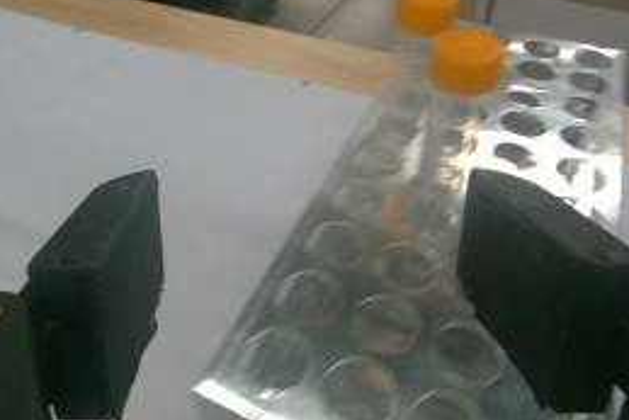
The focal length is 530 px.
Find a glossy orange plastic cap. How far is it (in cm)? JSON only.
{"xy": [426, 1], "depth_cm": 17.7}
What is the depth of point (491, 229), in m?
0.092
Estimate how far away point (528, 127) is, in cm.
21.8
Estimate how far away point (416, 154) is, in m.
0.206
